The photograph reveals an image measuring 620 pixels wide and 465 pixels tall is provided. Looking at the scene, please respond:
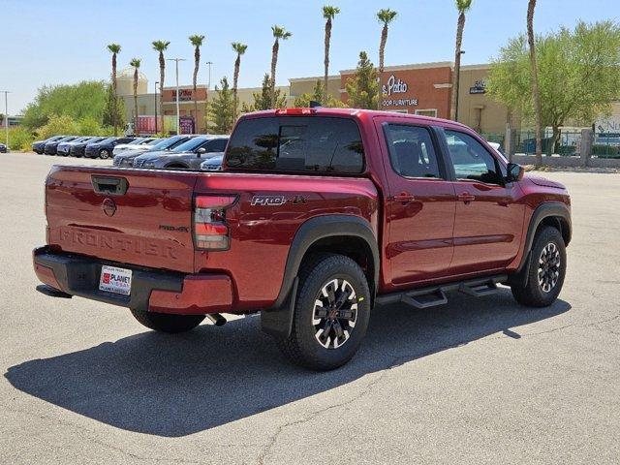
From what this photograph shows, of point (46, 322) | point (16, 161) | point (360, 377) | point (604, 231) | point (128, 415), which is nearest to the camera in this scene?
point (128, 415)

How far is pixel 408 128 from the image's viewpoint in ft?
20.0

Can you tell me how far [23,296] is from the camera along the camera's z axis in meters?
7.40

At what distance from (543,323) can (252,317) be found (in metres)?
2.79

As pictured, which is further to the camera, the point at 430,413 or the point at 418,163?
the point at 418,163

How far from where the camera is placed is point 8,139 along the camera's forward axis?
78.9 meters

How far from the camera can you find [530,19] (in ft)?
144

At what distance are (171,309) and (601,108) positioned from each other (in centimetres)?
5260

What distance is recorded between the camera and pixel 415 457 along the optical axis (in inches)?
151

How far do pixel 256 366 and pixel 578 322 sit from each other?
3355 mm

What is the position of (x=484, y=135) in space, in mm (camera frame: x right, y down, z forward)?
(14626, -8144, 60125)

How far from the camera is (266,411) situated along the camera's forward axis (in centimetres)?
448

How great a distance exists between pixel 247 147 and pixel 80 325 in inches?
85.6

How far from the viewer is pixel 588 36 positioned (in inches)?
1959

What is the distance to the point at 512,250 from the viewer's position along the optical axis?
7047 mm

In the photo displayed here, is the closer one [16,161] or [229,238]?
[229,238]

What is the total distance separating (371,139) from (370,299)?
49.9 inches

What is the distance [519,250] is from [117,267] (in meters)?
4.09

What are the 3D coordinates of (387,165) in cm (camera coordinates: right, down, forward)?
(61, -53, 571)

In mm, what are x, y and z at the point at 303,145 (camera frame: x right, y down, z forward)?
(-53, -726, 6020)

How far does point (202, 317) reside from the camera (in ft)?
19.6

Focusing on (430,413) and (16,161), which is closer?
(430,413)

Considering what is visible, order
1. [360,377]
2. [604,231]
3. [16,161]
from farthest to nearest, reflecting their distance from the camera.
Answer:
1. [16,161]
2. [604,231]
3. [360,377]
